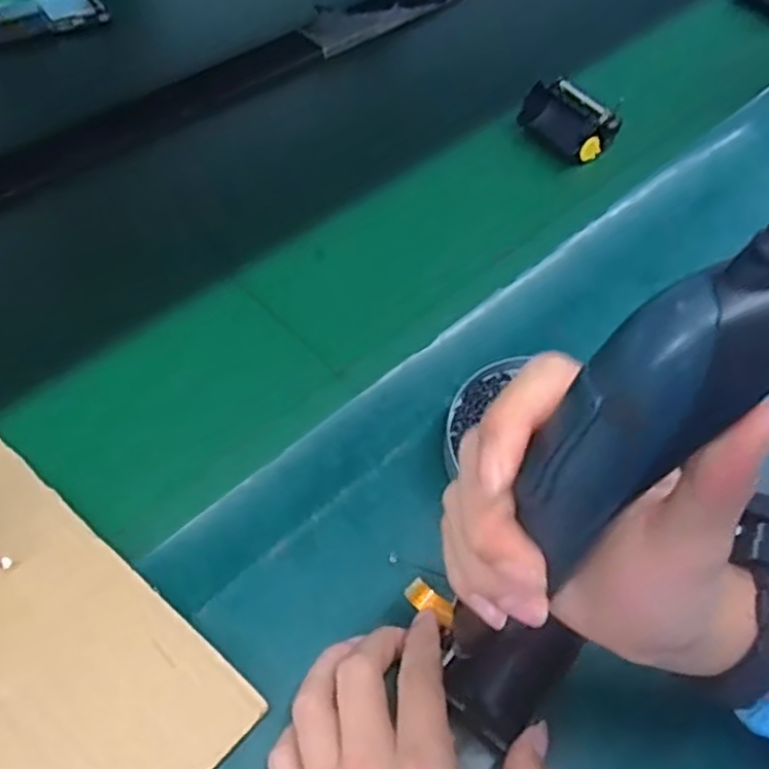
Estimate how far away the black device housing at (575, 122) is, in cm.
61.4
